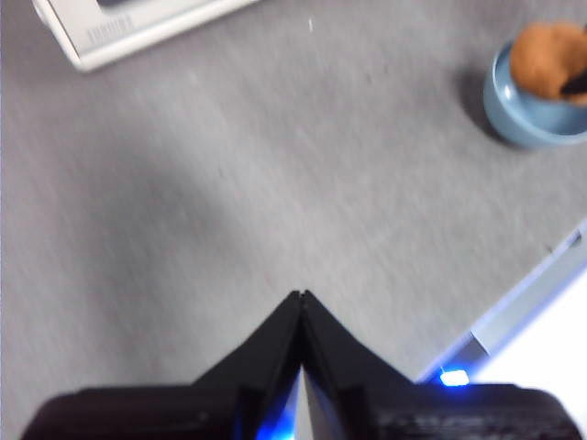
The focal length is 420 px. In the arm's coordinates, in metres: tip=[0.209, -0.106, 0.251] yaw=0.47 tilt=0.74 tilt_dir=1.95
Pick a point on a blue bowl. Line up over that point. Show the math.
Blue bowl: at (548, 124)
Going straight down, the gripper lands at: (278, 363)
Error right in the image: about 0.283 m
Error up in the image: about 0.241 m
Image right, in the arm's axes = (cos(yaw), sin(yaw)) = (cos(0.47), sin(0.47)) = (0.892, 0.453)
Image up, in the arm's axes = (-sin(yaw), cos(yaw)) = (-0.453, 0.892)
Move = error right * image right + error up * image up = 0.283 * (0.892, 0.453) + 0.241 * (-0.453, 0.892) = (0.143, 0.343) m
Goal = tip + move = (0.209, -0.106) + (0.143, 0.343) = (0.352, 0.237) m
Length of the move = sqrt(0.143^2 + 0.343^2) = 0.372 m
Lined up before moving (within 0.02 m)? 0.372 >= 0.02, so no
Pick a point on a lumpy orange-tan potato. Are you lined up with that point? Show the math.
Lumpy orange-tan potato: at (548, 52)
Going straight down, the gripper lands at: (278, 363)
Error right in the image: about 0.250 m
Error up in the image: about 0.277 m
Image right, in the arm's axes = (cos(yaw), sin(yaw)) = (cos(0.47), sin(0.47)) = (0.892, 0.453)
Image up, in the arm's axes = (-sin(yaw), cos(yaw)) = (-0.453, 0.892)
Move = error right * image right + error up * image up = 0.250 * (0.892, 0.453) + 0.277 * (-0.453, 0.892) = (0.098, 0.360) m
Goal = tip + move = (0.209, -0.106) + (0.098, 0.360) = (0.307, 0.254) m
Length of the move = sqrt(0.098^2 + 0.360^2) = 0.373 m
Lined up (within 0.02 m)? 0.373 >= 0.02, so no
